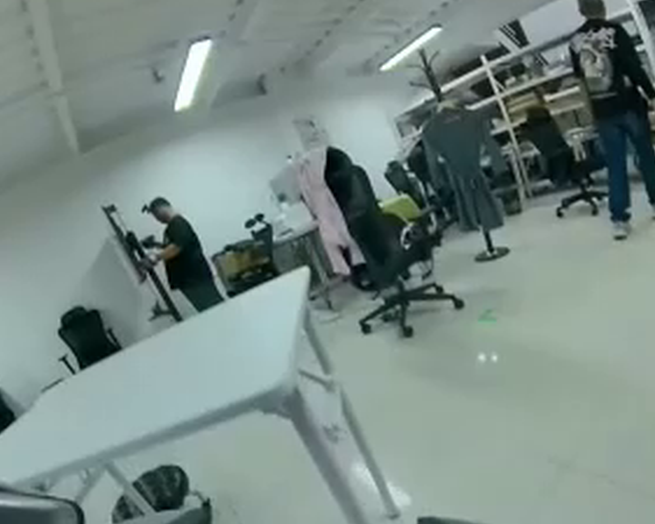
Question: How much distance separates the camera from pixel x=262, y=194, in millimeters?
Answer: 4468

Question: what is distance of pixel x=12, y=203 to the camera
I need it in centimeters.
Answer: 315.1

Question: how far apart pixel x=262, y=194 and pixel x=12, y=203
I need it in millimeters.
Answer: 2902

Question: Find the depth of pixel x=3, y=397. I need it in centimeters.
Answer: 280.7

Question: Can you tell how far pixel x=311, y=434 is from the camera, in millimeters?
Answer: 381

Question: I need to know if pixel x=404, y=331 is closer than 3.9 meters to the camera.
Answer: Yes

